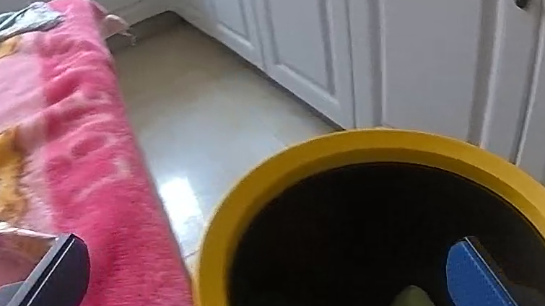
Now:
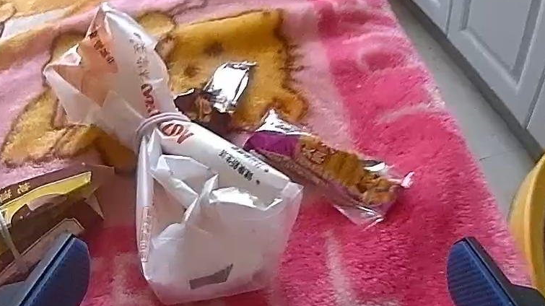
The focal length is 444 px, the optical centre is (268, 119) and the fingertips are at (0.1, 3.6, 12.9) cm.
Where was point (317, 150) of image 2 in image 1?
[13, 239]
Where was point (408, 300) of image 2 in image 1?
out of view
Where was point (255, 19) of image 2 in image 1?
out of view
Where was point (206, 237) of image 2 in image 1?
out of view
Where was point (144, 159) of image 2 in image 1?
out of view
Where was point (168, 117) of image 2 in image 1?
out of view
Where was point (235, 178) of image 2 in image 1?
out of view
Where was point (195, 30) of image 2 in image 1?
out of view
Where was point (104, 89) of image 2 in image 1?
out of view
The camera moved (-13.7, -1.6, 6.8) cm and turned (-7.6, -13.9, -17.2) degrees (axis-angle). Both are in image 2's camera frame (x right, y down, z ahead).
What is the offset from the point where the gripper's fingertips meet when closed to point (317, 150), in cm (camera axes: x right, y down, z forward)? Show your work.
Same point in image 1: (13, 239)
Lens distortion: too large to triangulate
Depth by eye ≈ 22.1 cm
Right of the camera = (x - centre x) × depth / focal length = (317 - 268) × 22.1 / 444 = 2.4 cm
Down from the camera = (y - centre y) × depth / focal length = (150 - 119) × 22.1 / 444 = 1.5 cm
From the fingertips = (right, down, depth) - fingertips = (2.4, 1.5, 22.1) - (0.1, 3.6, 12.9) = (2.3, -2.1, 9.2) cm
If I closed now, would that point be between the fingertips? no
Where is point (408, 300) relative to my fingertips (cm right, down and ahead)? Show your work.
Same point in image 1: out of view, so can't triangulate
Depth by eye ≈ 16.9 cm
Right of the camera ≈ 5.9 cm
Down from the camera ≈ 7.6 cm
From the fingertips = (right, down, depth) - fingertips = (5.9, 7.6, 16.9) - (0.1, 3.6, 12.9) = (5.8, 4.0, 4.0) cm
If I closed now, would that point be between the fingertips? no
